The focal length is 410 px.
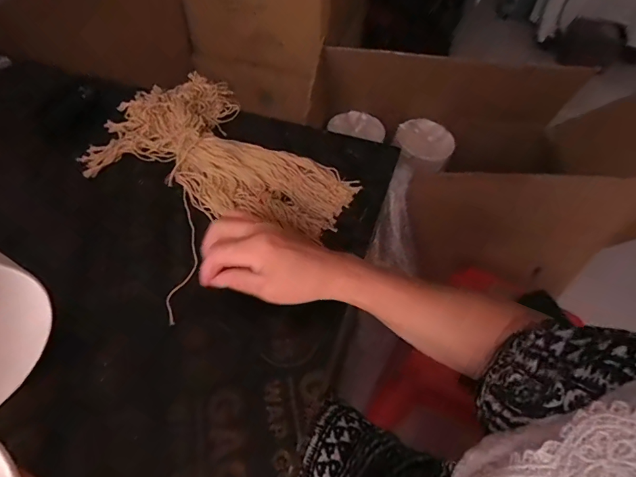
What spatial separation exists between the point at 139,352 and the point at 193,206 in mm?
182

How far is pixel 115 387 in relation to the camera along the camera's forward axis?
0.379 m

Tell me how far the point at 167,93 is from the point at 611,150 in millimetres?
1334

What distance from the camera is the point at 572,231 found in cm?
81.3

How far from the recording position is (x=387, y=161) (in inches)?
22.12

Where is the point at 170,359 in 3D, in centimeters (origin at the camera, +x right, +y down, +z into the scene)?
(-14.1, 11.5, 39.1)

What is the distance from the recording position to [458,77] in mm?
1072

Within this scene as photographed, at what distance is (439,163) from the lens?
114.5 centimetres

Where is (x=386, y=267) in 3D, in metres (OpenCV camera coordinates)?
(0.118, 0.051, 0.712)

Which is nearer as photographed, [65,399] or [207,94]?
[65,399]

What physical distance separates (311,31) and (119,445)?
1.243 m

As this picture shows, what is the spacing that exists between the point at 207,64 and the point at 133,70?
0.294 metres

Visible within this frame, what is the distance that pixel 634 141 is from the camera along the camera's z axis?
1240mm

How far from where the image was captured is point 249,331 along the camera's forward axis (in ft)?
1.323

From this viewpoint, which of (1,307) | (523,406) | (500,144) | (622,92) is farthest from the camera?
(500,144)

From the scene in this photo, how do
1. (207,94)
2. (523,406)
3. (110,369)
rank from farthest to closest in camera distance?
(207,94)
(110,369)
(523,406)

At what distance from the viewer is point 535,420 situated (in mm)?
249

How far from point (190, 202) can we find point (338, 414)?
1.126ft

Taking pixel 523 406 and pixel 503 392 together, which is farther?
pixel 503 392

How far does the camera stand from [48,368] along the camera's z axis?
0.386 metres

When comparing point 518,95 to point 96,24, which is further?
point 96,24

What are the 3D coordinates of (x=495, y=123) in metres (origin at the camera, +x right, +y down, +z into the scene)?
(0.532, -0.343, 1.224)

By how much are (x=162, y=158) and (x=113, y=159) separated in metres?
0.065
